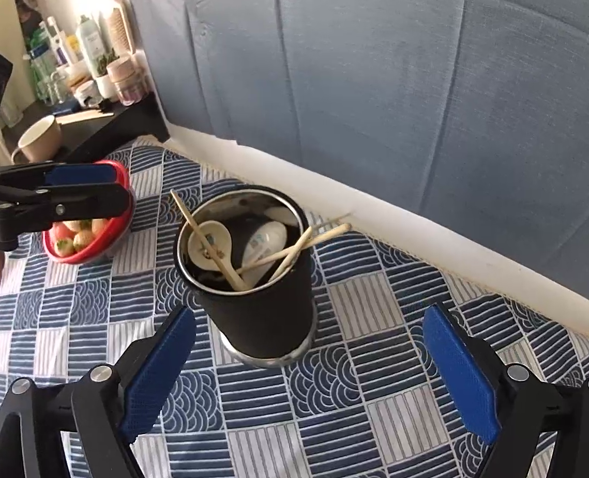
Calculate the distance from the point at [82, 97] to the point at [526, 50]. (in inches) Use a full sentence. The direct distance between the point at [82, 97] and the point at [526, 50] works out to 33.6 in.
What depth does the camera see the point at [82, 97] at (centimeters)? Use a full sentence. The point at [82, 97] is at a depth of 59.7 cm.
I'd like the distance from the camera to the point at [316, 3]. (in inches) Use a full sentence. The point at [316, 3] has a depth from the camera of 10.7 in.
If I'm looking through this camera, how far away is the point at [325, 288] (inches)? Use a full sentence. Seen from the camera, the point at [325, 288] lies at a depth of 15.0 in.
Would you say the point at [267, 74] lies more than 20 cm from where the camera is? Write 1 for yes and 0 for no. 1
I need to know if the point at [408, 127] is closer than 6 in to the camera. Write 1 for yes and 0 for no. 0
